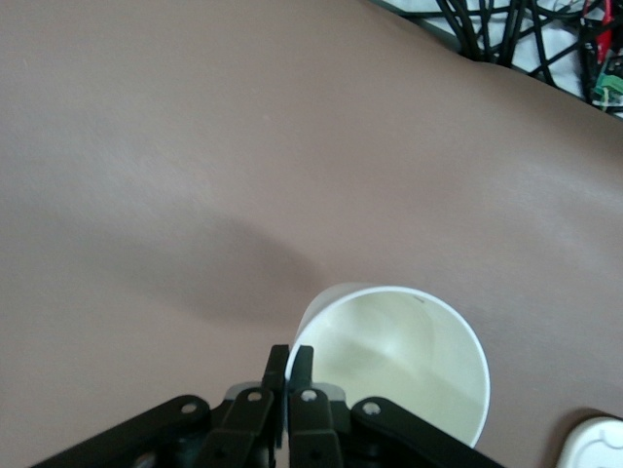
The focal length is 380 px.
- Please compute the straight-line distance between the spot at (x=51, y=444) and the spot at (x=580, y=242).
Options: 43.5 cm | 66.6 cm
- 43.5 cm
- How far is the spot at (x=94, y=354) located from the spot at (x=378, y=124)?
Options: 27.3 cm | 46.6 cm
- 27.3 cm
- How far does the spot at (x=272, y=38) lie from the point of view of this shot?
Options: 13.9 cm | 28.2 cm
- 28.2 cm
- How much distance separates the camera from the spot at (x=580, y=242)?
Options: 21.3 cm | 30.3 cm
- 30.3 cm
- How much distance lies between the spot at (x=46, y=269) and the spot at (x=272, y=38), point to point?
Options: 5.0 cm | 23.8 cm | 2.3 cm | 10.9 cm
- 23.8 cm
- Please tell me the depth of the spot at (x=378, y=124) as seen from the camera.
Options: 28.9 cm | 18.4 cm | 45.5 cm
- 28.9 cm
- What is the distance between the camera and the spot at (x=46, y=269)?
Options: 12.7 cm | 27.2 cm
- 27.2 cm
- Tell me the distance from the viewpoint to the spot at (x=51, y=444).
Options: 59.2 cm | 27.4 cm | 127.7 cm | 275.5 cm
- 27.4 cm
